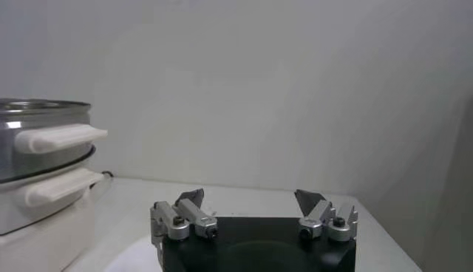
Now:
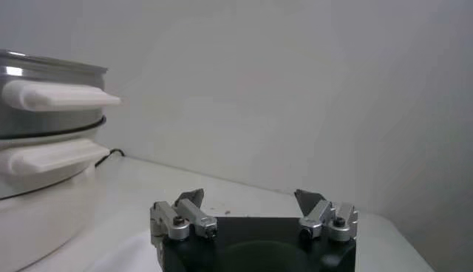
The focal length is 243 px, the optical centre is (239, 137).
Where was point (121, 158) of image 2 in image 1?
[110, 179]
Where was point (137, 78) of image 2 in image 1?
[116, 103]
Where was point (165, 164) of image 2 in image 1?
[153, 178]
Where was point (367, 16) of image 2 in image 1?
[313, 26]
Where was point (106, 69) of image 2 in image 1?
[89, 106]
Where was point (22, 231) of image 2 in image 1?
[40, 252]
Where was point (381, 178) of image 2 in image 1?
[346, 163]
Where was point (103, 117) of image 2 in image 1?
[92, 146]
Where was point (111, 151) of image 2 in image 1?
[103, 175]
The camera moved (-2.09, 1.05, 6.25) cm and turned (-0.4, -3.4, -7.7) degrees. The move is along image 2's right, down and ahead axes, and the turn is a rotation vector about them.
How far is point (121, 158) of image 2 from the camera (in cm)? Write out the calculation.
Same point in image 1: (110, 179)
Lens distortion: small
With the camera's turn undone = (110, 179) rotated by (0.4, 3.4, 7.7) degrees = (124, 160)
Disparity in x = 124 - 121 = 3 px, too small to triangulate
Depth: about 62.6 cm
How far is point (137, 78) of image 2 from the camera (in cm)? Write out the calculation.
Same point in image 1: (116, 103)
Lens distortion: small
With the camera's turn undone = (116, 103) rotated by (0.4, 3.4, 7.7) degrees = (139, 87)
Disparity in y = 87 - 78 = 9 px, too small to triangulate
Depth: about 61.0 cm
